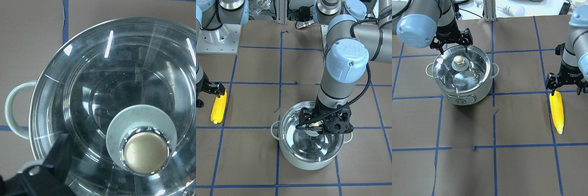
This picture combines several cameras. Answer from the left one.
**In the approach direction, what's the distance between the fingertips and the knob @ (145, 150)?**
In the pointing direction, the distance still to close between the jaws and the knob @ (145, 150) is 1.5 cm.

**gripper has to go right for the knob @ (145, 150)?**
Yes.

